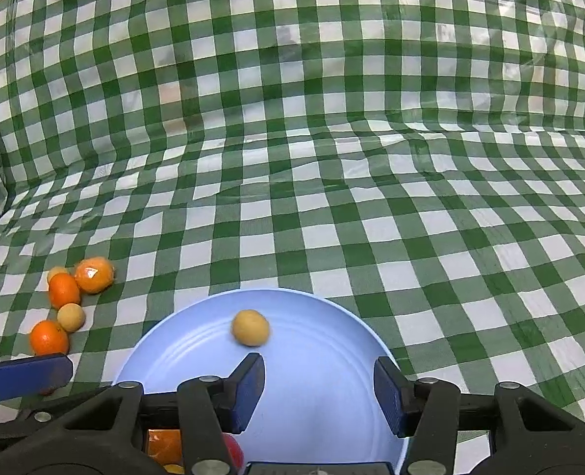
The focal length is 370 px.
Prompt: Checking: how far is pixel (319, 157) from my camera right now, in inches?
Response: ~18.1 inches

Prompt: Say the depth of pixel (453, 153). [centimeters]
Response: ~45.7 centimeters

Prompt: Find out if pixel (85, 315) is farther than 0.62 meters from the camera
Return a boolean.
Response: False

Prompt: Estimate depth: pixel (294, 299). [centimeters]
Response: ~27.2 centimeters

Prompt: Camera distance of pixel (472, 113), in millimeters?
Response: ~534 millimeters

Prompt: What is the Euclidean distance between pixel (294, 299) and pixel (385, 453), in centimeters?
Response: ~13.1 centimeters

